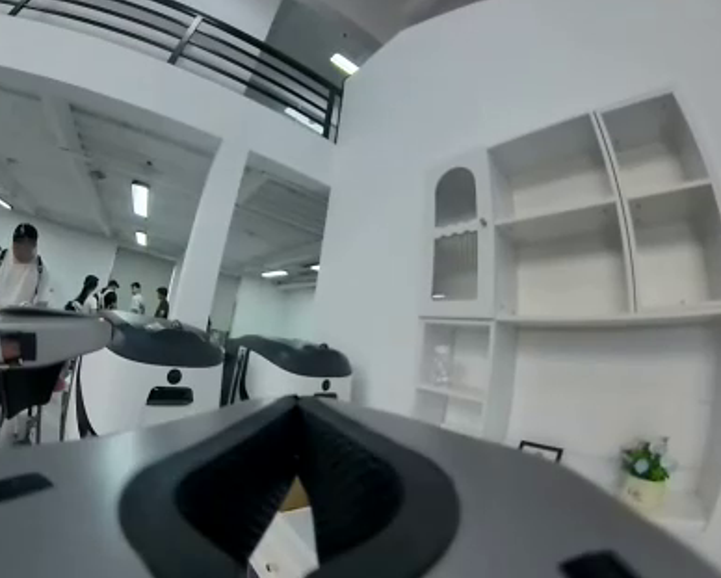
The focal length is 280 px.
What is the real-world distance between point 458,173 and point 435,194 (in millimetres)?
124

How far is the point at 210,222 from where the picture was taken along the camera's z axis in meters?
1.633

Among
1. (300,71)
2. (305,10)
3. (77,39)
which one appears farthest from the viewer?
(305,10)

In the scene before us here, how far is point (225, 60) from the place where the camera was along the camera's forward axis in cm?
186.1

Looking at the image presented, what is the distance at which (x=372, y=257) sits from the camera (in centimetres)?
175.4

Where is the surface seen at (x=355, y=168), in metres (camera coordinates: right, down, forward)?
(-0.015, -0.946, 2.093)

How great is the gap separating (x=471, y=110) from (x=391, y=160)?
61.1cm

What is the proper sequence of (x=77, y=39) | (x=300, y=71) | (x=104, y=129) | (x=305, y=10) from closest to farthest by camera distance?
(x=77, y=39), (x=104, y=129), (x=300, y=71), (x=305, y=10)

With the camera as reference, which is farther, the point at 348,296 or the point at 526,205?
the point at 348,296

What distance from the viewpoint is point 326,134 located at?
253.1 cm

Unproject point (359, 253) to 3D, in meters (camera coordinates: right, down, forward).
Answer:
(-0.003, -0.232, 1.853)

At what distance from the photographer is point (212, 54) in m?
1.772

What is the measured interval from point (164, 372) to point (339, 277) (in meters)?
1.329

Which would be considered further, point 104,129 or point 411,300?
point 104,129

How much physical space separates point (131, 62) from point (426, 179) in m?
2.134

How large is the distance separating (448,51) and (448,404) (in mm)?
2118

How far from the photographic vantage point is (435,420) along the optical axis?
1.149 metres

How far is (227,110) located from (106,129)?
55.82 inches

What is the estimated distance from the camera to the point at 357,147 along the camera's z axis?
7.008ft

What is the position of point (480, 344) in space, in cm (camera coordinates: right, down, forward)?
(50.0, 23.4, 116.5)

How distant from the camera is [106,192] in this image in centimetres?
287.4

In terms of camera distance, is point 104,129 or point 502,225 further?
point 104,129

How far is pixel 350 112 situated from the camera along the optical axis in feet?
7.734
